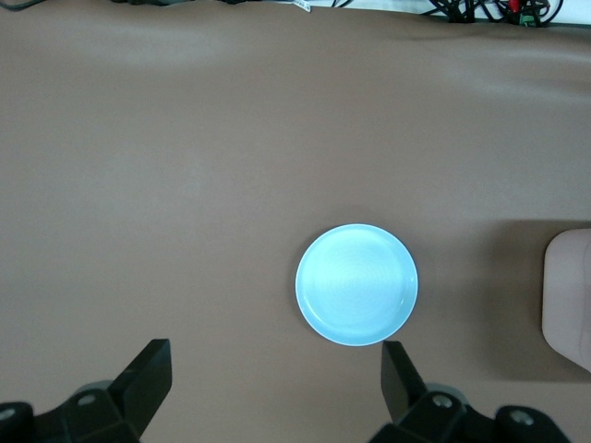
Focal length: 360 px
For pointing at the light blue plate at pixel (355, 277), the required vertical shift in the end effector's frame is down.
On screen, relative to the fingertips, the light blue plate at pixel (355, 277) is higher.
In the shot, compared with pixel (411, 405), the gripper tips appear higher.
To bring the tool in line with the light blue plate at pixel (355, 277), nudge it right.
